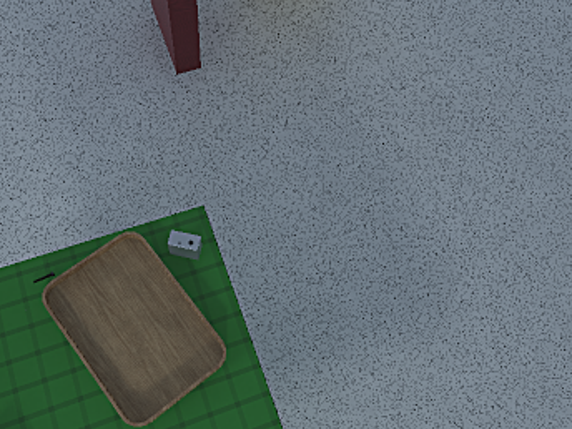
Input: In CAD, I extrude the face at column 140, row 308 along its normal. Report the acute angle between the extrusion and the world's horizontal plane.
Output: around 90 degrees
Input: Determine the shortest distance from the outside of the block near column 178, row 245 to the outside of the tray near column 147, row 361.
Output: around 26 mm
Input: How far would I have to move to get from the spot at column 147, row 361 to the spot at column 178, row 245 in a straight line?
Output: around 238 mm
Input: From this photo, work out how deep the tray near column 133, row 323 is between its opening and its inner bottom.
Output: around 23 mm
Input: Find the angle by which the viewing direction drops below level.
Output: around 68 degrees
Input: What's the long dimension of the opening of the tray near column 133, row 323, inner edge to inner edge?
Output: around 330 mm
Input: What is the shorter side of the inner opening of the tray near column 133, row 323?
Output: around 224 mm
